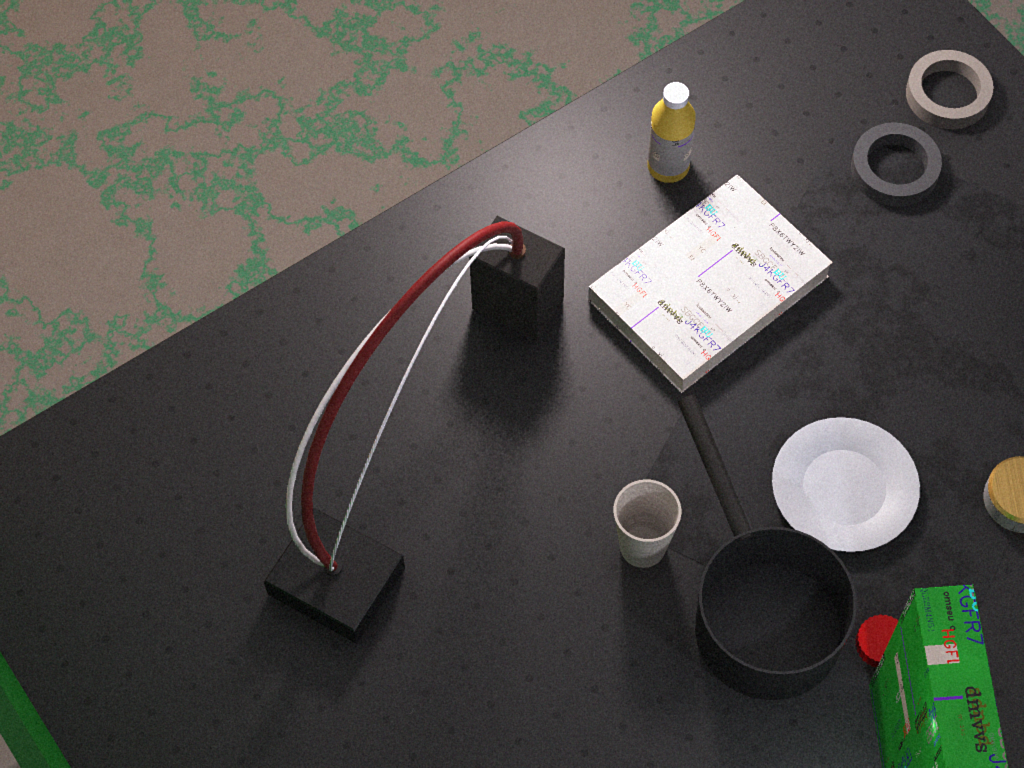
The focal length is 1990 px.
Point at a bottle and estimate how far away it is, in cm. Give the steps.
Pixel: (671, 135)
Edges: (650, 130), (693, 135)
Size in the image = √((693 − 650)² + (135 − 130)²) = 43 px
Real size ≈ 5.4 cm
Depth = focal length × real size ÷ size in the image = 1990 × 5.4 ÷ 43 = 249.9 cm
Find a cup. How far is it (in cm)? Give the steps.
Pixel: (646, 521)
Edges: (616, 524), (677, 524)
Size in the image = 677 − 616 = 61 px
Real size ≈ 7.1 cm
Depth = focal length × real size ÷ size in the image = 1990 × 7.1 ÷ 61 = 231.6 cm
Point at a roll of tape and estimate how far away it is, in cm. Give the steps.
Pixel: (906, 140)
Edges: (854, 152), (937, 177)
Size in the image = √((937 − 854)² + (177 − 152)²) = 87 px
Real size ≈ 10.8 cm
Depth = focal length × real size ÷ size in the image = 1990 × 10.8 ÷ 87 = 247.0 cm
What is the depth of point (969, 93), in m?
2.565
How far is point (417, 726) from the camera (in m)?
2.185
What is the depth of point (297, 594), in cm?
221.1
